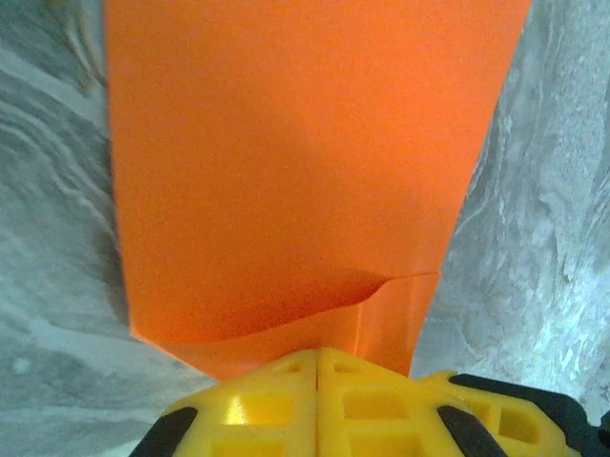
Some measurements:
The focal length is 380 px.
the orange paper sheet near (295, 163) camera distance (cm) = 7.5
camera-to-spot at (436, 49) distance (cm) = 8.5
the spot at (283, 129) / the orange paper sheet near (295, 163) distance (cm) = 0.8
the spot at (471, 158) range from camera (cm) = 11.5
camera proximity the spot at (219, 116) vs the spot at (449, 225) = spot at (219, 116)
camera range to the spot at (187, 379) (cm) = 8.2
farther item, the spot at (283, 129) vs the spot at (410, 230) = spot at (410, 230)
